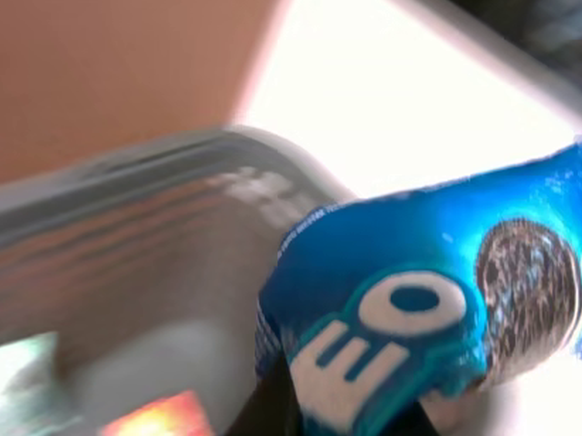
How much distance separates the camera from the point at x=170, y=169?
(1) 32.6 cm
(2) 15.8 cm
(1)
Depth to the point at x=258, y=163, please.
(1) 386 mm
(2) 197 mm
(1)
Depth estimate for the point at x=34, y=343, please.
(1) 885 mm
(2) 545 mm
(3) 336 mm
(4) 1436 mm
(3)
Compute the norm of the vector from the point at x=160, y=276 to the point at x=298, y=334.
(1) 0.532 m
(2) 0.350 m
(2)
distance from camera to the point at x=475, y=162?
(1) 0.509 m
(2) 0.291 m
(1)
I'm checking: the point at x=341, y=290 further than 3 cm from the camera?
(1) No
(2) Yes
(2)
